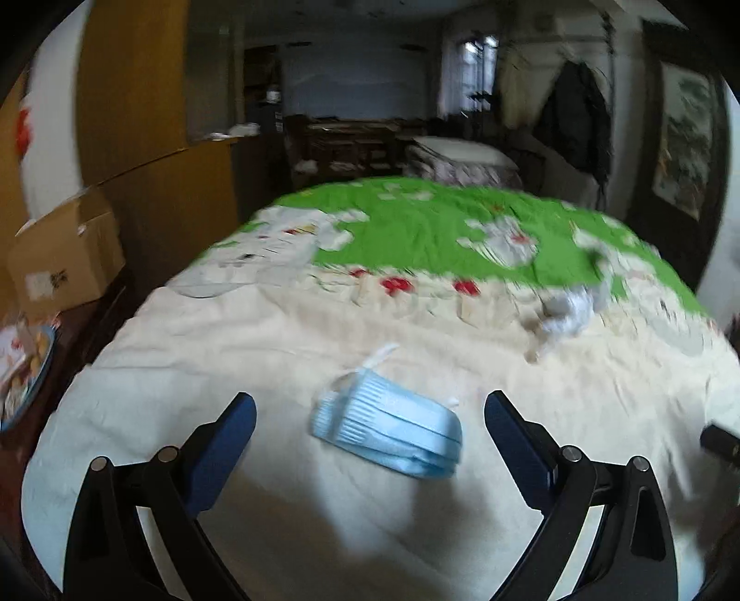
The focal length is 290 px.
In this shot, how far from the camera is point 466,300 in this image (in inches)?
9.52

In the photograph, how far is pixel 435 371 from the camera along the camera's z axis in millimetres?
178

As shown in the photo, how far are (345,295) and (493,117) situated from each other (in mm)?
2677

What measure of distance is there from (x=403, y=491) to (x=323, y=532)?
1.72 inches

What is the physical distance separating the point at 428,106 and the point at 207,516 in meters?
4.218

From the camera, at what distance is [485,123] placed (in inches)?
78.78

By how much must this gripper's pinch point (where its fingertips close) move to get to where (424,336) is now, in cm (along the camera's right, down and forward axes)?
(3.6, -2.0, 6.3)

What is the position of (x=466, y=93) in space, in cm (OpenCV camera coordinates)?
(107.5, -251.8, 237.9)

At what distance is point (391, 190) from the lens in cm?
55.0

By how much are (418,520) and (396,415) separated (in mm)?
54

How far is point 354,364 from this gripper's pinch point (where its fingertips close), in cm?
5.4

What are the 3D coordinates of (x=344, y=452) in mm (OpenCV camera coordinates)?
(-15, 72, 136)

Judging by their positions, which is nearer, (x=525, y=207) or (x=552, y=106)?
(x=525, y=207)

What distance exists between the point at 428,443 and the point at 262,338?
0.141 m

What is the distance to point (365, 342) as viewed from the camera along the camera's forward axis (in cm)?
19.6

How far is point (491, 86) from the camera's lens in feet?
6.253

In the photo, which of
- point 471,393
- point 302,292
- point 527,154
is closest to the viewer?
point 471,393

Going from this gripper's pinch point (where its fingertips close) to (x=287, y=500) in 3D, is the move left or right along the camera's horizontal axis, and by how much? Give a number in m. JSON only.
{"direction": "left", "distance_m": 0.041}

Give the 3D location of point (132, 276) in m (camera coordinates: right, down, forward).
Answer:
(-0.737, -0.118, 0.639)

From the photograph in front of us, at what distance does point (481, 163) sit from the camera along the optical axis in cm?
162.0

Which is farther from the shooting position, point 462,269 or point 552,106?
point 552,106

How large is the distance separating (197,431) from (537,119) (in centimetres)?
174.9

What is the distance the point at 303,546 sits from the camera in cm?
9.4

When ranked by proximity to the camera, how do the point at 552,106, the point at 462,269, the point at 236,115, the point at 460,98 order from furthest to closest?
the point at 460,98
the point at 236,115
the point at 552,106
the point at 462,269

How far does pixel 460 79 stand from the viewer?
7.953 ft

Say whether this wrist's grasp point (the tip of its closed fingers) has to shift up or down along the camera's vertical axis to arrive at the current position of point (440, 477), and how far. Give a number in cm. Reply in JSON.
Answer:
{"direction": "down", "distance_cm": 4.6}

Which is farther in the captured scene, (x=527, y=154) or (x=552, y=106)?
(x=527, y=154)
